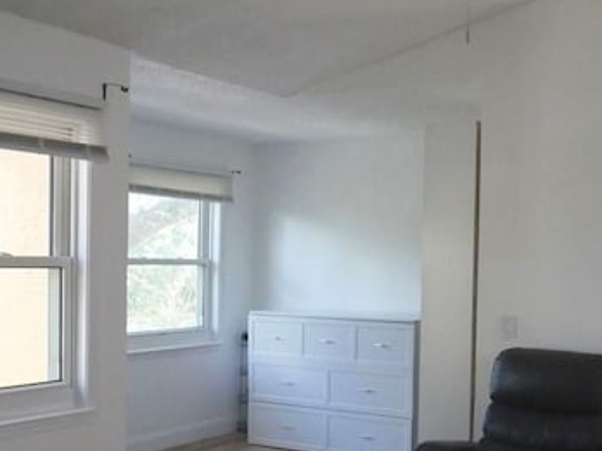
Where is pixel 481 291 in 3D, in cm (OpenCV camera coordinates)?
(91, 33, 458)

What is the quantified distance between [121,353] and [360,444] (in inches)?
102

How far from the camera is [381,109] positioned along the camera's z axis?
19.4 ft

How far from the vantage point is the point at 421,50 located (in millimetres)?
4932

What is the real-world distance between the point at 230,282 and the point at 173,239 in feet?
2.27

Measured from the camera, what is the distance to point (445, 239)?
18.6 ft

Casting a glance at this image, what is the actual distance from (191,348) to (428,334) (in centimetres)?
203

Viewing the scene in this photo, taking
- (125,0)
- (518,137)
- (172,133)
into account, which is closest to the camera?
(125,0)

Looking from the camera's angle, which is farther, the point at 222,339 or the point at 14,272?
the point at 222,339

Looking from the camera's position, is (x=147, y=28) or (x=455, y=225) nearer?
(x=147, y=28)

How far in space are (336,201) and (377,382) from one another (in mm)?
1645

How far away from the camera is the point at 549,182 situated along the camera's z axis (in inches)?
174

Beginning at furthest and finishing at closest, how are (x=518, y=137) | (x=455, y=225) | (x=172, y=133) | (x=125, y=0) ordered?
1. (x=172, y=133)
2. (x=455, y=225)
3. (x=518, y=137)
4. (x=125, y=0)

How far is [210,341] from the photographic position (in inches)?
281

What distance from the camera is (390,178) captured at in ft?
23.1

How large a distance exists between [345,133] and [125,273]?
9.93 ft

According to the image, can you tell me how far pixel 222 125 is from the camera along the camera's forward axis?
6.67 m

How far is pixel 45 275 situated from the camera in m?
4.05

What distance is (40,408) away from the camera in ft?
12.8

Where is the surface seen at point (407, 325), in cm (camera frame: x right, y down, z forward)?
(72, 68, 616)

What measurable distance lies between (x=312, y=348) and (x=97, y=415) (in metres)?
2.66

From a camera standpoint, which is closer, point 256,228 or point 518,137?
point 518,137

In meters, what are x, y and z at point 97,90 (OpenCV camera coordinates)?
(-0.88, -0.58, 4.12)
